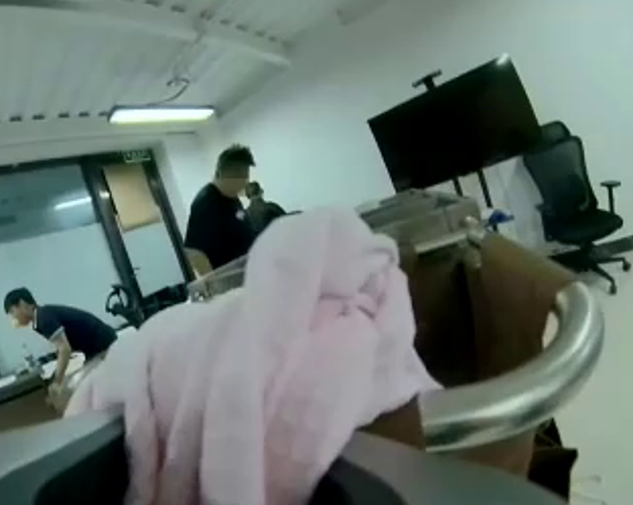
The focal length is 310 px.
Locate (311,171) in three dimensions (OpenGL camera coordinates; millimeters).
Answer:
(-34, 923, -3530)

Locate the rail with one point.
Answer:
(528, 378)

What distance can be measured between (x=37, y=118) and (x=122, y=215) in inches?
58.07

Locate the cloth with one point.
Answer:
(252,378)

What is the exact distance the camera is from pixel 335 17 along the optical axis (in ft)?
9.447

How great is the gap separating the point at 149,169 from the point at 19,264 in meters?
2.030

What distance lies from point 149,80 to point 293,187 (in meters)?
2.040

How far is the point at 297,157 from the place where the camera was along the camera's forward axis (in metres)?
3.557

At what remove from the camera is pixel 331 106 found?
3.217 metres

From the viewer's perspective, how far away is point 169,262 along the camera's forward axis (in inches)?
137.81

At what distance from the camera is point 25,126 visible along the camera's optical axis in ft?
6.207

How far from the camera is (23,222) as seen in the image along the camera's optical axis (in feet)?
6.901

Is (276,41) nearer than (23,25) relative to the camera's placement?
No

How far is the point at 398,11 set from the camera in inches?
103.88

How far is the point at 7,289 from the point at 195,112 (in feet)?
8.765

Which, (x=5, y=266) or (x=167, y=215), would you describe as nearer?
(x=5, y=266)

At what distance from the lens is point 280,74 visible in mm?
3314

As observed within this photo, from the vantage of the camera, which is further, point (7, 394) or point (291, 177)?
point (291, 177)

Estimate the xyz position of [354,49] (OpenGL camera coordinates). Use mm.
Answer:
(507, 2044, -2937)
